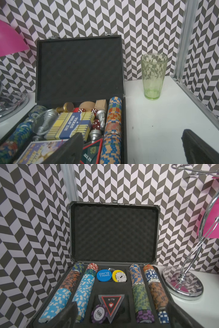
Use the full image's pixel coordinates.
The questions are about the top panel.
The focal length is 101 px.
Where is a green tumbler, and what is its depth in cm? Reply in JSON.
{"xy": [153, 77], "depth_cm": 31.4}
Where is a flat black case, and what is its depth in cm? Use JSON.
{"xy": [79, 67], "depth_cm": 35.1}
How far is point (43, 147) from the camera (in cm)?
19.0
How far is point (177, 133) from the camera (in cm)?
26.0
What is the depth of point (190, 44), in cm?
43.4
